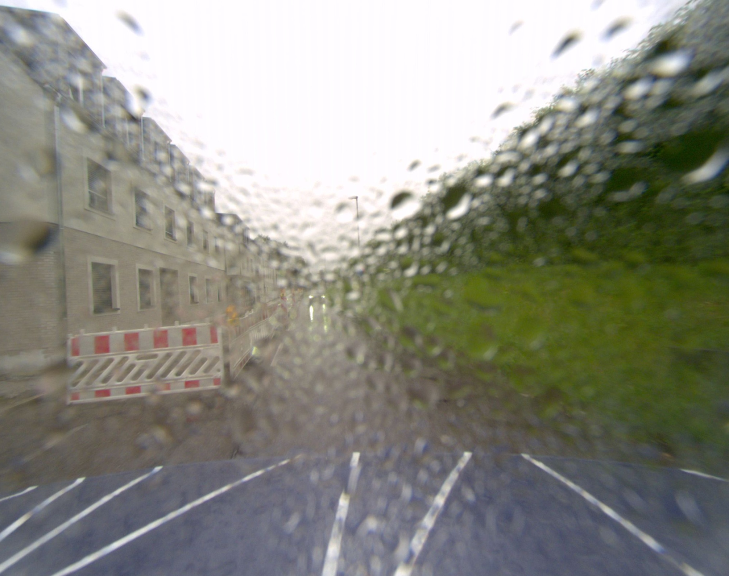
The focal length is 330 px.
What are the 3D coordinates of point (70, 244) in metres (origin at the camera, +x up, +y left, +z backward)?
(1.08, 7.30, -8.00)

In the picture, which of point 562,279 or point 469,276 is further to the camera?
point 469,276

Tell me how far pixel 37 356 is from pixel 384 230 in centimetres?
2381

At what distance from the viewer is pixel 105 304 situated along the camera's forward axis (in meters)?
9.44

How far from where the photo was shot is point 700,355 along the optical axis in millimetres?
4077

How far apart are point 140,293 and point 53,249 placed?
4377 mm

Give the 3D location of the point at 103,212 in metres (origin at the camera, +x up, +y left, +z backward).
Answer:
(2.22, 7.79, -9.63)

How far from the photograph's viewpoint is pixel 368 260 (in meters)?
35.2

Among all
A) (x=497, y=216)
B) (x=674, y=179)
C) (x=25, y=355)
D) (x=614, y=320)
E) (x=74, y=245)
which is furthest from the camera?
(x=497, y=216)

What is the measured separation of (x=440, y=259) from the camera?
17.0 meters

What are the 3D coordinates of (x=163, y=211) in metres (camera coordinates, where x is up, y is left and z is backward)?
(3.23, 8.48, -13.69)

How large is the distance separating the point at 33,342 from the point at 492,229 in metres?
13.1

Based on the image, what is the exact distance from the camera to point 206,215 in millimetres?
19385

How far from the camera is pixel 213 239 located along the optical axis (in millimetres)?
20788

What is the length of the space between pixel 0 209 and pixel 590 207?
44.0ft

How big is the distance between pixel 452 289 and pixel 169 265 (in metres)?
11.7

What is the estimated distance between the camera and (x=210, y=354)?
461 centimetres

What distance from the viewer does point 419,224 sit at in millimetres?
18034

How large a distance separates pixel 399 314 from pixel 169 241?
10.3m

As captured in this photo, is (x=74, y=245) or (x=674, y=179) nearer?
(x=674, y=179)

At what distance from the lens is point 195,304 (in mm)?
16819

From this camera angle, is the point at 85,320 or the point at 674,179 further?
the point at 85,320

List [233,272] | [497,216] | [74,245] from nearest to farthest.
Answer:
1. [74,245]
2. [497,216]
3. [233,272]
